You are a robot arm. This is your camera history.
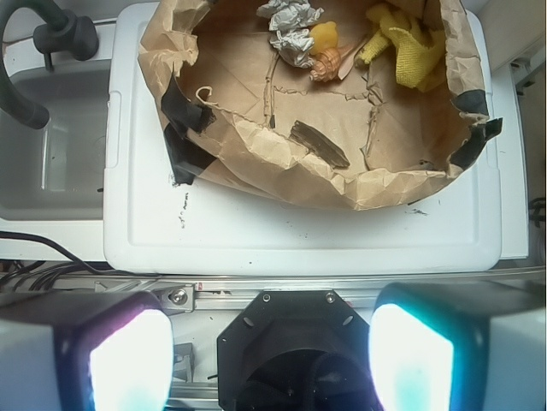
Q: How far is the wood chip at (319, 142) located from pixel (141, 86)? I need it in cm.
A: 19.9
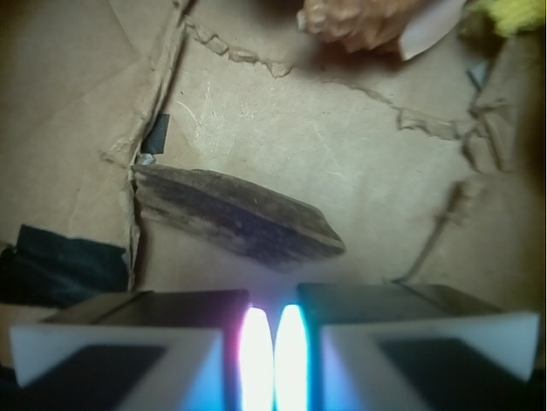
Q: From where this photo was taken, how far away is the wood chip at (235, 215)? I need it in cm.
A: 9.3
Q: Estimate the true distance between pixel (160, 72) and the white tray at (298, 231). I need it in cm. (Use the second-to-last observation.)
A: 18.5
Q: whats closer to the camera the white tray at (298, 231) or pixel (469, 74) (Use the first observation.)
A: pixel (469, 74)
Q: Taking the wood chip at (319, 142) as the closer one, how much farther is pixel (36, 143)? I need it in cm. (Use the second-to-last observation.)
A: 5.0
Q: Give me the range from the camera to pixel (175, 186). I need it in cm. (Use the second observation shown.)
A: 9.3
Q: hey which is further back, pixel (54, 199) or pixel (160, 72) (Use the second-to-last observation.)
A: pixel (54, 199)
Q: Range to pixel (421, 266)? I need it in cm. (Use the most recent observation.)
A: 9.7
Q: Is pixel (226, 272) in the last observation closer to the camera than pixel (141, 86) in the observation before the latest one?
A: Yes
